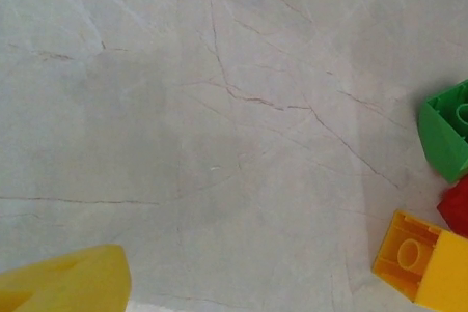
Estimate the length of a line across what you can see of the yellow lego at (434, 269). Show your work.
Real size ≈ 3.1 cm
Endpoints: (420, 303), (451, 232)
Size in pixels = √((451 − 420)² + (303 − 232)²) = 77 px
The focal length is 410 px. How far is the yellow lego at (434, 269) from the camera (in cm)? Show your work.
Depth = focal length × real size / size in pixels = 410 × 3.1 / 77 = 16.5 cm
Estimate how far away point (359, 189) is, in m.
0.184
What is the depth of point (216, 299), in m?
0.161
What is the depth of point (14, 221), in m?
0.133
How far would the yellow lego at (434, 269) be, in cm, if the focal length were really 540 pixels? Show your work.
Depth = focal length × real size / size in pixels = 540 × 3.1 / 77 = 21.7 cm
